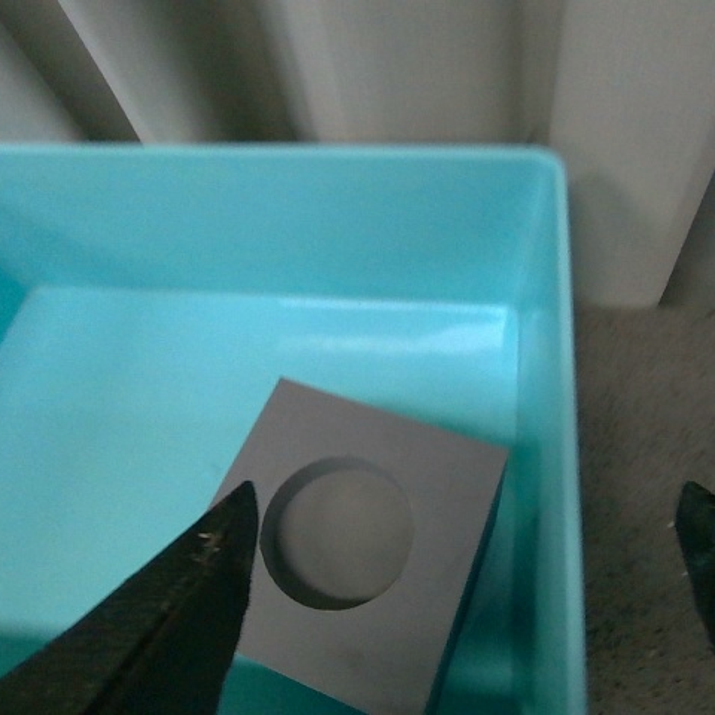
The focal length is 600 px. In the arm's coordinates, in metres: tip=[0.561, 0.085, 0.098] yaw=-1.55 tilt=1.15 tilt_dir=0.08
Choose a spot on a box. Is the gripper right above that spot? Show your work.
Box: at (130, 294)
Going straight down, the gripper lands at: (473, 664)
Offset right in the image ≈ -0.193 m
Offset up in the image ≈ 0.198 m
Image right, in the arm's axes = (cos(yaw), sin(yaw)) = (cos(-1.55), sin(-1.55)) = (0.021, -1.000)
Image up, in the arm's axes = (-sin(yaw), cos(yaw)) = (1.000, 0.021)
Move = offset right × image right + offset up × image up = -0.193 × (0.021, -1.000) + 0.198 × (1.000, 0.021) = (0.194, 0.197) m
Target = tip + move = (0.561, 0.085) + (0.194, 0.197) = (0.755, 0.282) m
Length of the move = √(0.194² + 0.197²) = 0.276 m
Lined up (within 0.02 m)? 0.276 ≥ 0.02, so no
